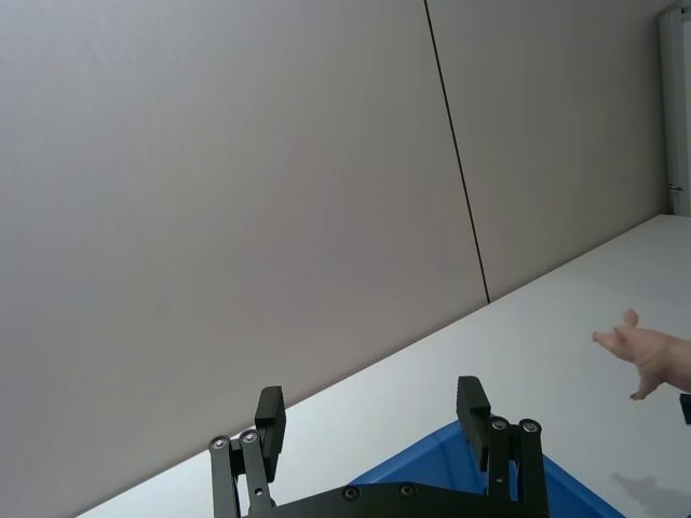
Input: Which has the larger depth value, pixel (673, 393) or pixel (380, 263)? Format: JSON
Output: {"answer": "pixel (380, 263)"}
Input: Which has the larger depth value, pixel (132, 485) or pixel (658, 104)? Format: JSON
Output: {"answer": "pixel (658, 104)"}
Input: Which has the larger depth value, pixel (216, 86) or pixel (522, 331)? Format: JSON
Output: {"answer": "pixel (522, 331)"}
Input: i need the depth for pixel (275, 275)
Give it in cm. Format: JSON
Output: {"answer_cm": 53.7}
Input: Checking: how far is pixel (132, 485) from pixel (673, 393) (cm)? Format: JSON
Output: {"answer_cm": 59.8}
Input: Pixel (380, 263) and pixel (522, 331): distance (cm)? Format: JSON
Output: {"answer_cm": 21.5}
